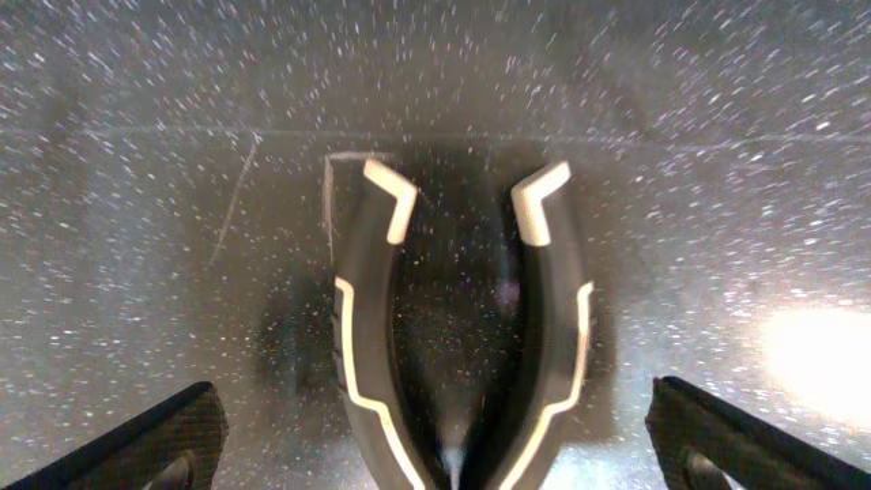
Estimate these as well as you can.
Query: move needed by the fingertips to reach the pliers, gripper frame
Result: right 2 centimeters; down 1 centimeter; back 0 centimeters
